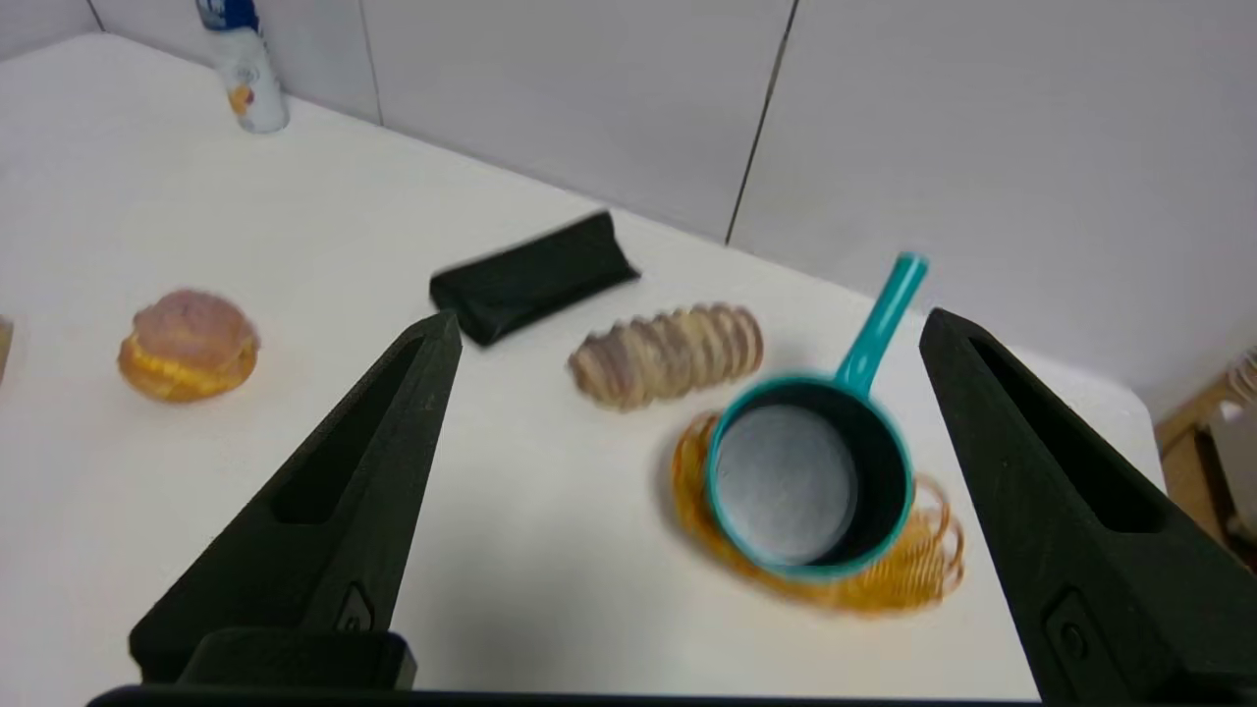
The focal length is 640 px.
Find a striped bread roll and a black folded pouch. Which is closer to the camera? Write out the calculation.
Striped bread roll: at (667, 353), depth ~ 47.1 cm
Black folded pouch: at (534, 275), depth ~ 52.6 cm
Compare the depths: 47.1 < 52.6
Answer: striped bread roll
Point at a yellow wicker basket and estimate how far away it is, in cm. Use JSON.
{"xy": [913, 571], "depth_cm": 37.7}
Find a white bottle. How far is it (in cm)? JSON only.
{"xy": [245, 75], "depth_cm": 61.8}
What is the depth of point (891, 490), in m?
0.361
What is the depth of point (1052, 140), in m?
0.454
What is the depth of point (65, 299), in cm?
48.9
